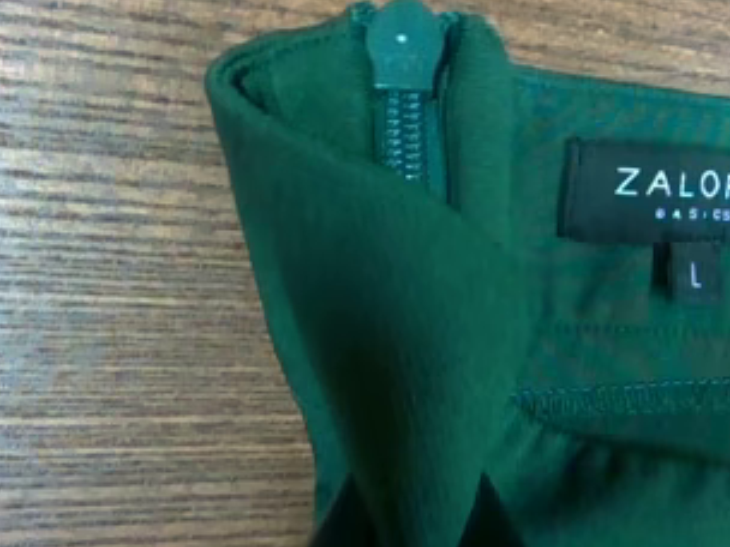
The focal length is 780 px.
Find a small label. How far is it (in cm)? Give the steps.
Position in the image: (649, 193)
Opposite edges: (676, 241), (682, 147)
Span in pixels = sqrt((682 - 676)^2 + (241 - 147)^2) = 94 px
True span ≈ 1.5 cm
Distance = focal length * true span / span in pixels = 780 * 1.5 / 94 = 12.4 cm
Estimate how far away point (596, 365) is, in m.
0.121
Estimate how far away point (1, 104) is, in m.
0.098
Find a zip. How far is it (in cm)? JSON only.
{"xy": [404, 32], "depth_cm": 11.0}
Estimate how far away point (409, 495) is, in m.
0.079
